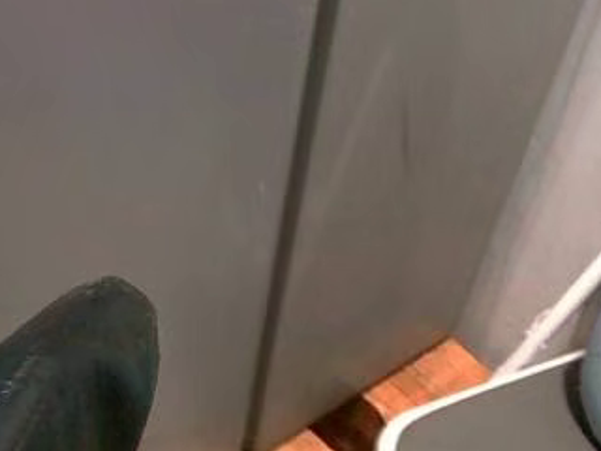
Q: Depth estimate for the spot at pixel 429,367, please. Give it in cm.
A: 103.8
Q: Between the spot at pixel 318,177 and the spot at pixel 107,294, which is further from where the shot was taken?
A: spot at pixel 318,177
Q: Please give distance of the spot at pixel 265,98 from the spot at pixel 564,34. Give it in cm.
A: 44.3
